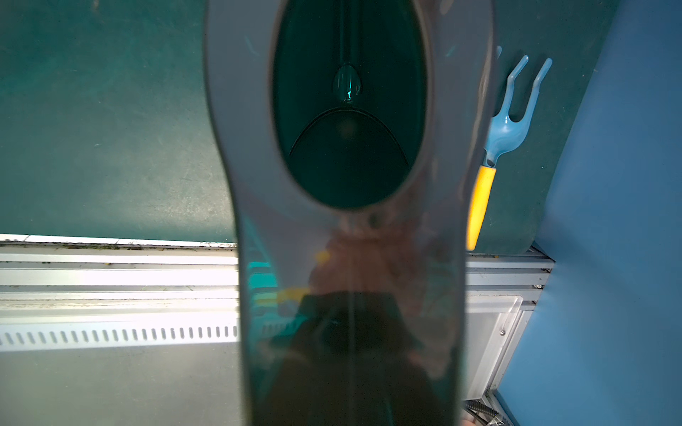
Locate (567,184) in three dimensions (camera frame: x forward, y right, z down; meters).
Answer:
(0.371, 0.352, -0.025)

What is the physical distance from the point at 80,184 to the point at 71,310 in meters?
0.157

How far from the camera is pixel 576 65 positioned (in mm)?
297

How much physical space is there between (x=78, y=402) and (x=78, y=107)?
38.1cm

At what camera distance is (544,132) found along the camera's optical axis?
318 millimetres

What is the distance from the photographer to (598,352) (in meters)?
0.365

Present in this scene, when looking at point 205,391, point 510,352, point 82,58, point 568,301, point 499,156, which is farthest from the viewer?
point 510,352

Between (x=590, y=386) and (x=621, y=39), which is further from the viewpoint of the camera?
(x=590, y=386)

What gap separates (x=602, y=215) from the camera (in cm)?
34.2

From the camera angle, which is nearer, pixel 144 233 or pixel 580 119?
pixel 144 233

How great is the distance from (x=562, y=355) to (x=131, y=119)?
0.695 metres

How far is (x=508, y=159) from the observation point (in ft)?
1.056

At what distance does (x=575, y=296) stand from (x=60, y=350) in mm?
743

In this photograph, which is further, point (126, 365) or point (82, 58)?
point (126, 365)

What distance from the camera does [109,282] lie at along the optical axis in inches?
11.41

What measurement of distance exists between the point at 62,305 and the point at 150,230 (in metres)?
0.145

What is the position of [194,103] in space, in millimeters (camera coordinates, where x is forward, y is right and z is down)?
(245, -150, -95)

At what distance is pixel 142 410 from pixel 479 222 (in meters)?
0.554

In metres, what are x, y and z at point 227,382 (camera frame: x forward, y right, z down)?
(0.368, -0.175, 0.259)

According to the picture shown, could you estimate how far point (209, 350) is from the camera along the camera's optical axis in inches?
13.56

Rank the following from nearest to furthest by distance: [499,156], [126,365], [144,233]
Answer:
[144,233]
[499,156]
[126,365]

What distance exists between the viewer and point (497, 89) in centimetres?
28.8

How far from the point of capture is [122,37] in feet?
0.720
